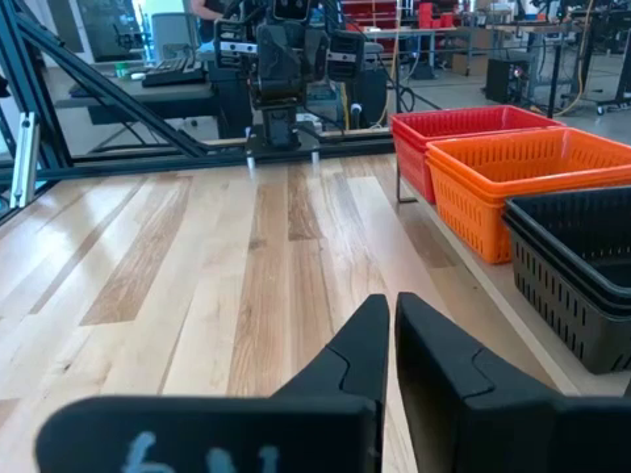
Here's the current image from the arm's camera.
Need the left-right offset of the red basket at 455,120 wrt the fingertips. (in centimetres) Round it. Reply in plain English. The horizontal offset in the image from the tool tip to the red basket at 455,120 is 11 centimetres right.
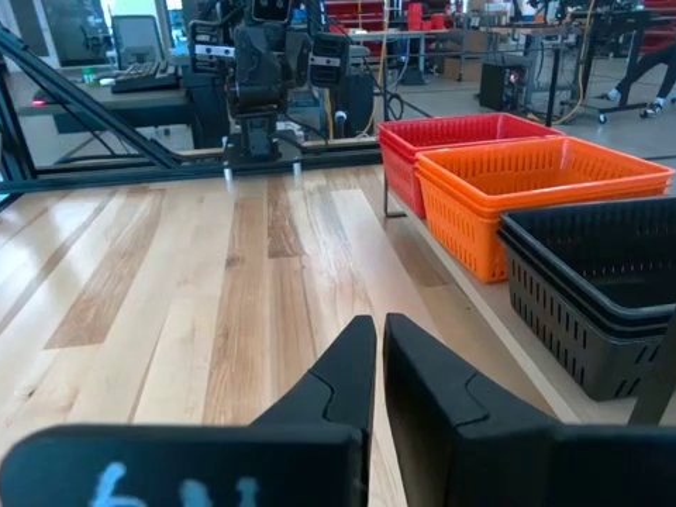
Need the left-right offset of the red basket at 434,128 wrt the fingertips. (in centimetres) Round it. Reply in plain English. The horizontal offset in the image from the tool tip to the red basket at 434,128 is 10 centimetres right.
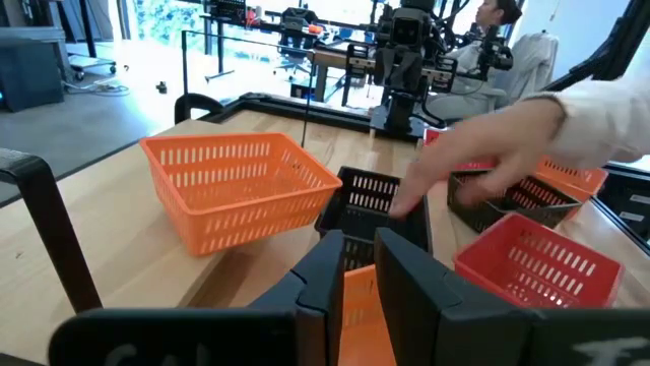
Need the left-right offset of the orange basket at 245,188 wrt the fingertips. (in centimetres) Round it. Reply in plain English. The horizontal offset in the image from the tool tip to the orange basket at 245,188 is 12 centimetres left.
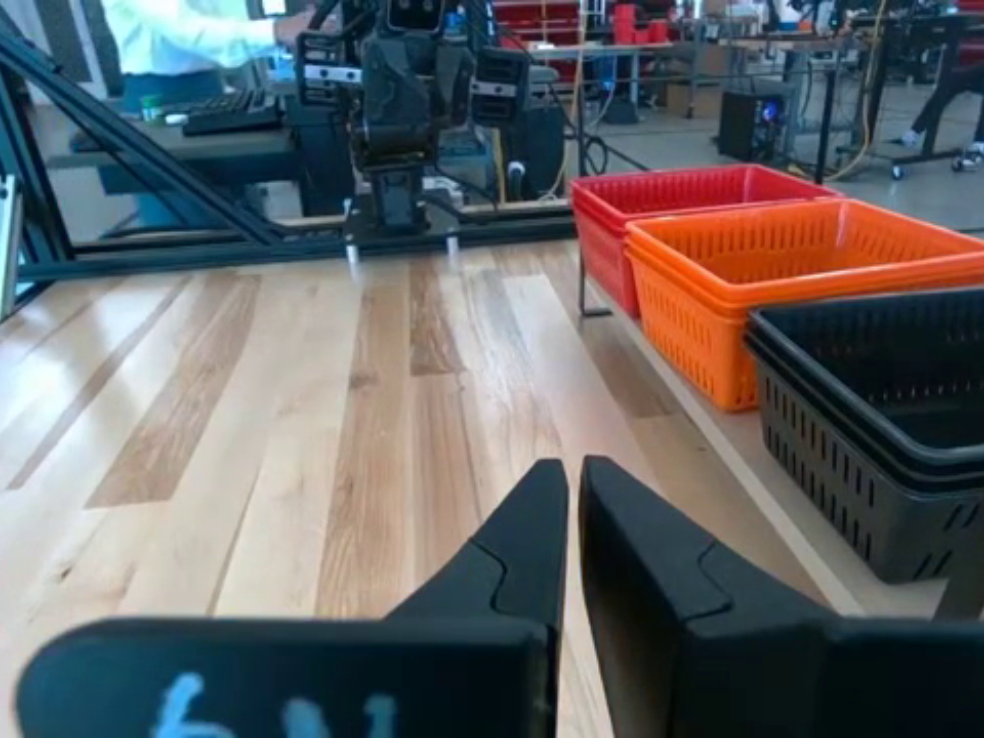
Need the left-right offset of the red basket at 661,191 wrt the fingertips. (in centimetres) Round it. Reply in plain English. The horizontal offset in the image from the tool tip to the red basket at 661,191 is 11 centimetres right.
